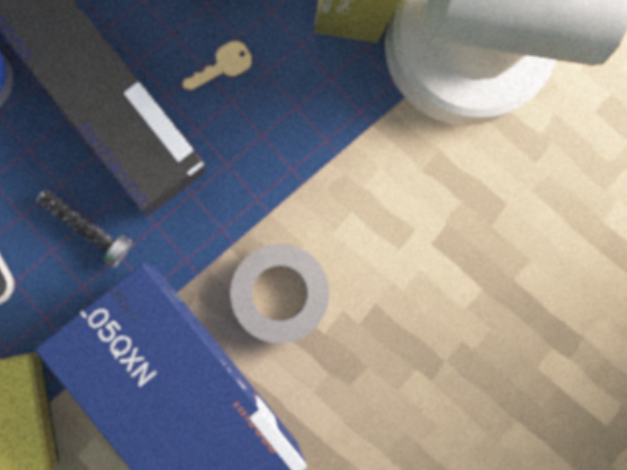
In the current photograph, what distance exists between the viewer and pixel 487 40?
0.41m

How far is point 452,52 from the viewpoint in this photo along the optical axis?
1.584 feet

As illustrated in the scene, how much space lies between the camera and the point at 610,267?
544mm

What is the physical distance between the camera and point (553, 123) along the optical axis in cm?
54.7

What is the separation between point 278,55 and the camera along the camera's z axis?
53.4 cm

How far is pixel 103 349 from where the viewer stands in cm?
43.9

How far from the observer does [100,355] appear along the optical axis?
0.44 meters

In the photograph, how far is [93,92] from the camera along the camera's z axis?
19.03 inches

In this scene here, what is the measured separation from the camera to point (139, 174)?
0.48m
